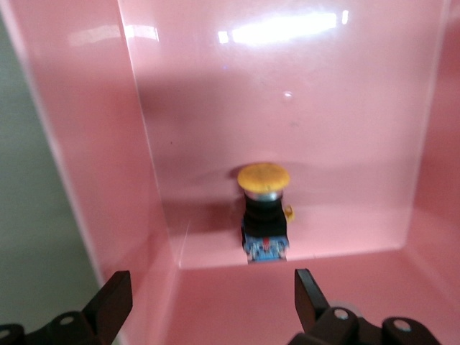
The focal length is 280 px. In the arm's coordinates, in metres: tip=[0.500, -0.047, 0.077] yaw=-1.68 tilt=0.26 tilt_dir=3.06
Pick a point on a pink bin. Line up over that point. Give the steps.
Pink bin: at (160, 96)
Going straight down, the gripper lands at: (217, 209)
Error right in the picture ≈ -0.037 m
Error up in the picture ≈ 0.093 m
Picture right, in the arm's axes = (cos(yaw), sin(yaw)) = (cos(-1.68), sin(-1.68)) = (-0.109, -0.994)
Picture up, in the arm's axes = (-sin(yaw), cos(yaw)) = (0.994, -0.109)
Move = error right * picture right + error up * picture up = -0.037 * (-0.109, -0.994) + 0.093 * (0.994, -0.109) = (0.096, 0.027) m
Target = tip + move = (0.500, -0.047) + (0.096, 0.027) = (0.596, -0.020) m
Length of the move = sqrt(0.096^2 + 0.027^2) = 0.100 m
Already lined up (within 0.02 m)? 0.100 >= 0.02, so no
